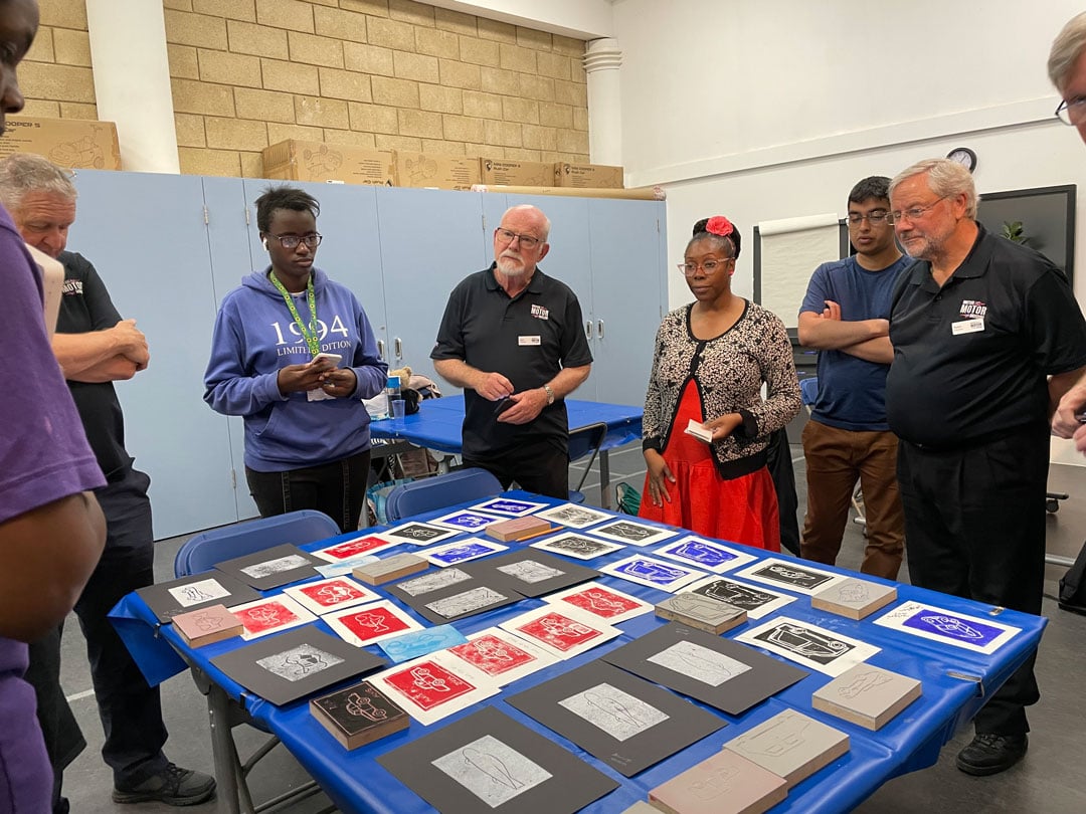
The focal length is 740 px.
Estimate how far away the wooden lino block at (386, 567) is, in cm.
166.3
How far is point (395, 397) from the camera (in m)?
4.09
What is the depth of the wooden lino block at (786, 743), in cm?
97.9
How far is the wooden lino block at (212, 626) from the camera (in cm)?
141.6
